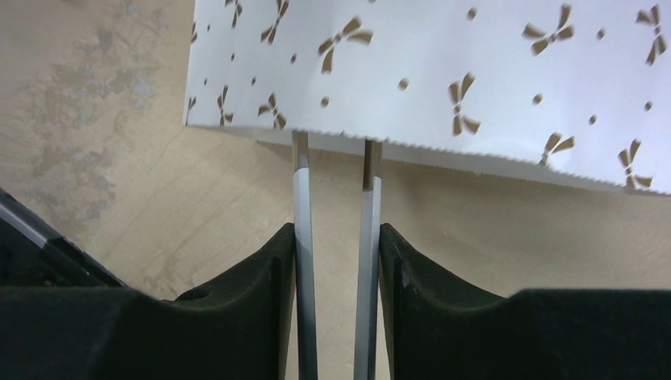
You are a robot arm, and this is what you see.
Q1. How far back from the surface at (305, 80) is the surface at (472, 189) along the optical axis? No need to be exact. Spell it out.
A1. Twelve centimetres

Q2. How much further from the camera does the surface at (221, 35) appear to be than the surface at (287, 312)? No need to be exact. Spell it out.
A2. Three centimetres

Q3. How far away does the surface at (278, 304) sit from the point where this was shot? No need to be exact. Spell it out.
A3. Ten centimetres

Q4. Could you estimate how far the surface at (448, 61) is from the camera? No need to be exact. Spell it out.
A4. Ten centimetres

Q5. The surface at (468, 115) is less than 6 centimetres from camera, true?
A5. No

